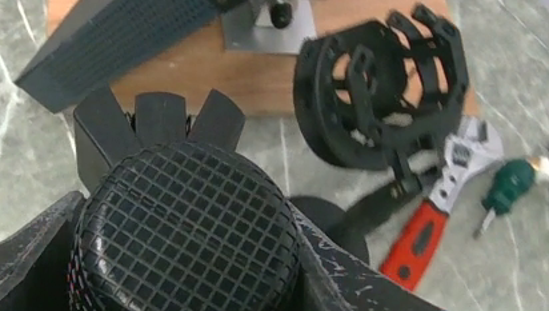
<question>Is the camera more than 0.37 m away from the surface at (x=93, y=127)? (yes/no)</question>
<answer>no</answer>
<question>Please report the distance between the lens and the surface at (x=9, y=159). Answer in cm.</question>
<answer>That's 47.0 cm.</answer>
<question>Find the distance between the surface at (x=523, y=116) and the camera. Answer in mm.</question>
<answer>I'd say 664 mm.</answer>
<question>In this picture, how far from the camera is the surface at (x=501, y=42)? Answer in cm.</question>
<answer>Close to 70.2 cm.</answer>
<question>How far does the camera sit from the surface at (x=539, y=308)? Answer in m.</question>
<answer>Approximately 0.570 m.</answer>
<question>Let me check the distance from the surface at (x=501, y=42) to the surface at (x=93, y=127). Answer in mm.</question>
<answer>Straight line: 634 mm.</answer>
